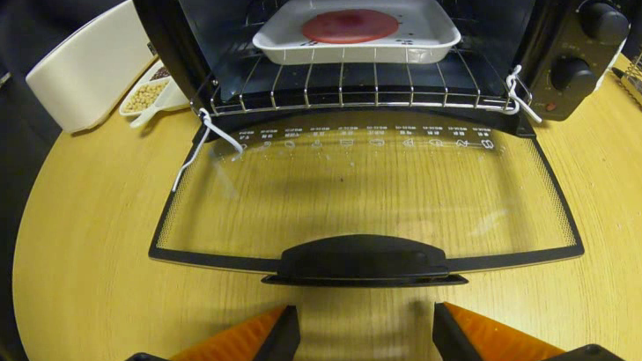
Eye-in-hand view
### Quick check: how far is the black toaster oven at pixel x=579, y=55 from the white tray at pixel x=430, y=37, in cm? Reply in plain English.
12.2 centimetres

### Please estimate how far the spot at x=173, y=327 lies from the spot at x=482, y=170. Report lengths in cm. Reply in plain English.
Looks like 28.3 centimetres.

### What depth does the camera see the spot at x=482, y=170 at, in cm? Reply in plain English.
The depth is 19.8 centimetres.

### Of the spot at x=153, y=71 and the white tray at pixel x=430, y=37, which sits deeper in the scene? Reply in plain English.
The spot at x=153, y=71 is further away.

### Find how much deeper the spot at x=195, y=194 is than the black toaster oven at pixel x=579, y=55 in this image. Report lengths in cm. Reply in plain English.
10.7 centimetres more distance.

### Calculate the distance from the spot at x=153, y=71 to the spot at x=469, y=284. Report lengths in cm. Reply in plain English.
Around 47.9 centimetres.

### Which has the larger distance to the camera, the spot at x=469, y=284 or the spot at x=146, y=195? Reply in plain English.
The farther one is the spot at x=146, y=195.

